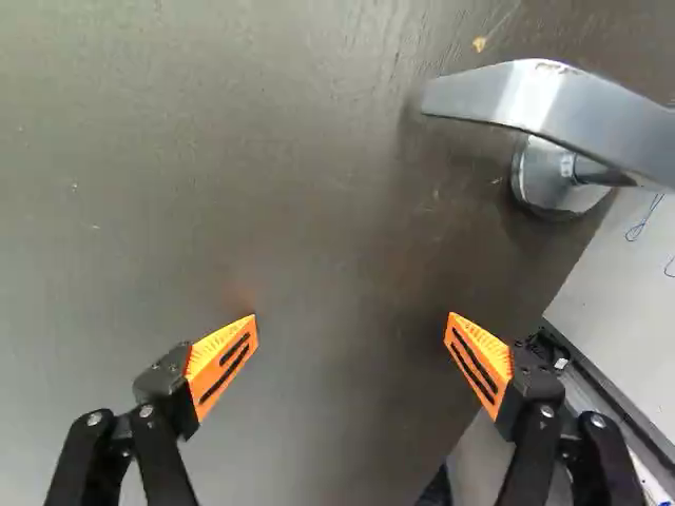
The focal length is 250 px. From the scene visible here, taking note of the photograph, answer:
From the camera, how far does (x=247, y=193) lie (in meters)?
0.146

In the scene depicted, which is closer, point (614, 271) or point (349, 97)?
point (349, 97)

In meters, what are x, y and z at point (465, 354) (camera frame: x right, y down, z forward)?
(0.074, 0.058, 0.157)

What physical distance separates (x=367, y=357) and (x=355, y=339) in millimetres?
20

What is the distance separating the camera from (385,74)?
129 millimetres

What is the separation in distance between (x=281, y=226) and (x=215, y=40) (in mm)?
95

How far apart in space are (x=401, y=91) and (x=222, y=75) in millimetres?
93

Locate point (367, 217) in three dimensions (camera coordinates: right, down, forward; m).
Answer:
(0.013, -0.028, 0.157)

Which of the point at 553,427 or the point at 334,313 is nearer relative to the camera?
the point at 553,427

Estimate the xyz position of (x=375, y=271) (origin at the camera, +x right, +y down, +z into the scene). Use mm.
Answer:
(20, 6, 170)

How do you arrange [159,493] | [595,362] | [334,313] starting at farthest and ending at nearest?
[595,362] > [334,313] > [159,493]

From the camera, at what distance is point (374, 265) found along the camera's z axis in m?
0.168

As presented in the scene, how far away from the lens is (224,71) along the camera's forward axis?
0.125 metres

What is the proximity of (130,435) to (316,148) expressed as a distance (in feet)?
0.514

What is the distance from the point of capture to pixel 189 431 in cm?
11.5

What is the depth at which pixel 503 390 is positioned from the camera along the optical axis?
117 mm

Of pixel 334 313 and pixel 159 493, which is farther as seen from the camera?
pixel 334 313

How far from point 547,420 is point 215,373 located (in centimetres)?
15.7

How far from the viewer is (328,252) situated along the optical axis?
6.41 inches

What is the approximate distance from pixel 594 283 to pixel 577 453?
639 millimetres

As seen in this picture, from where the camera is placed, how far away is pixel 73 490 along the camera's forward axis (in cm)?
7.2

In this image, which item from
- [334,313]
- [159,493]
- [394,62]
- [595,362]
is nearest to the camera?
[159,493]

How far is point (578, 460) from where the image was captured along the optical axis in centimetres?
9.9
